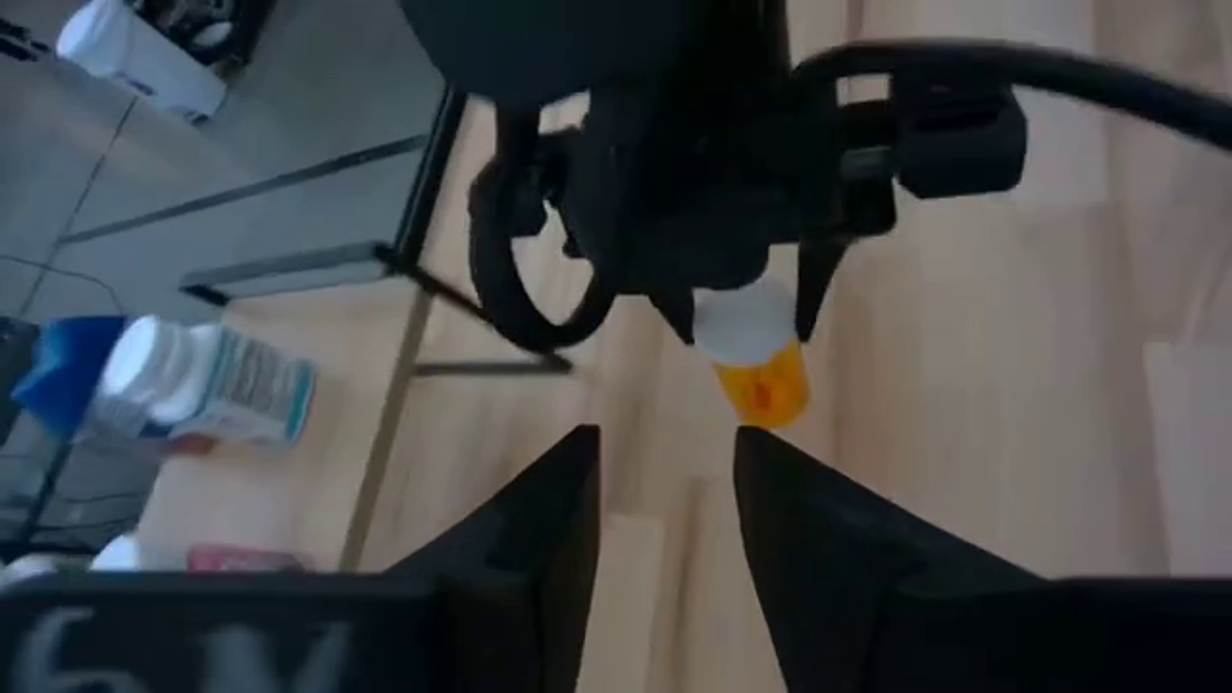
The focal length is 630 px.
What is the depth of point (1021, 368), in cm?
31.3
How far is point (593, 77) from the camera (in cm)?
11.9
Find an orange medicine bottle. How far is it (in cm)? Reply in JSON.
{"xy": [745, 339], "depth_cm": 25.5}
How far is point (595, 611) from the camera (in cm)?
37.5
